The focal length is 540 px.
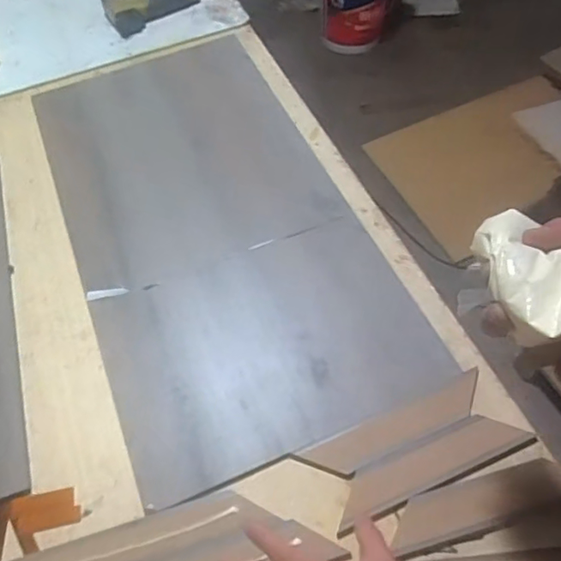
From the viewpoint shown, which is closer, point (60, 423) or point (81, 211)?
point (60, 423)

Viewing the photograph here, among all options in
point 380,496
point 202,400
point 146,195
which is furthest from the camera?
point 146,195

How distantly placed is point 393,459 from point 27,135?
74.0cm

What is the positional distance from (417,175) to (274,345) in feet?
5.263

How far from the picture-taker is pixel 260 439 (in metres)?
0.570

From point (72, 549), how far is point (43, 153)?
23.00 inches

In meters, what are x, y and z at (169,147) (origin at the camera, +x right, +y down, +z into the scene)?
(-0.169, -0.203, 0.821)

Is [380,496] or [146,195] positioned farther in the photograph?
[146,195]

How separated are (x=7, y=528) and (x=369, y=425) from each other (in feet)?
1.253

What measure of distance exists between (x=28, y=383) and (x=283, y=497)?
32.6cm

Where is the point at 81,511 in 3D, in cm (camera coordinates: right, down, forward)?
(-20.2, 23.5, 54.9)

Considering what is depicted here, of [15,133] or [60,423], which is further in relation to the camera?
[15,133]

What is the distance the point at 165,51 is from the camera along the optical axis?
0.987m

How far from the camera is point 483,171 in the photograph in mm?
2083

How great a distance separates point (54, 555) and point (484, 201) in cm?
197.7

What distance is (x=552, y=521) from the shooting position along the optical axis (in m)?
0.518

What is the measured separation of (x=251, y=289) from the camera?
0.679 metres

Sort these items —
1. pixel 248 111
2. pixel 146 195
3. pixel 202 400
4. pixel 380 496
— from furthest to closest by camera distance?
pixel 248 111 → pixel 146 195 → pixel 202 400 → pixel 380 496

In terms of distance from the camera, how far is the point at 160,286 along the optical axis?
2.249 ft

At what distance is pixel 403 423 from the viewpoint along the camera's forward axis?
1.873 feet

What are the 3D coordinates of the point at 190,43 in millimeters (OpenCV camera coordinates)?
(-167, -437, 995)

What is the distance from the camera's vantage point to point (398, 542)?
514mm

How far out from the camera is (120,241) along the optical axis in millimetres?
731
